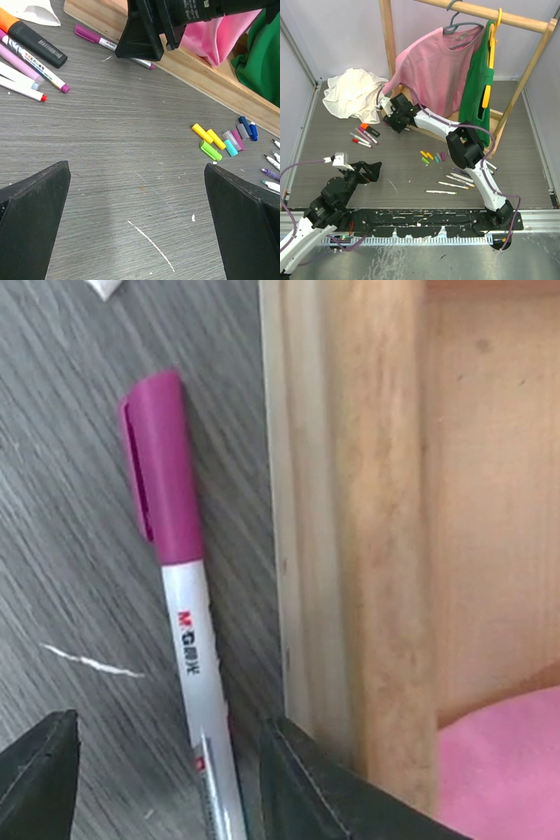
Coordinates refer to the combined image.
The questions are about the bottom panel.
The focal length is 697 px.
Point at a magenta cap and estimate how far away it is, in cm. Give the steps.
Location: (168, 480)
Edges: (146, 377), (176, 563)
Size in the image = √((176 - 146)² + (563 - 377)²) = 188 px
Real size ≈ 4.1 cm
Depth = focal length × real size / size in the image = 697 × 4.1 / 188 = 15.2 cm
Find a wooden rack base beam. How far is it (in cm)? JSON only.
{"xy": [347, 480], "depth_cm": 11.8}
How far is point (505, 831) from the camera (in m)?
0.173
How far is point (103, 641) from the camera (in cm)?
16.9
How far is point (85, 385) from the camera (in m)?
0.158
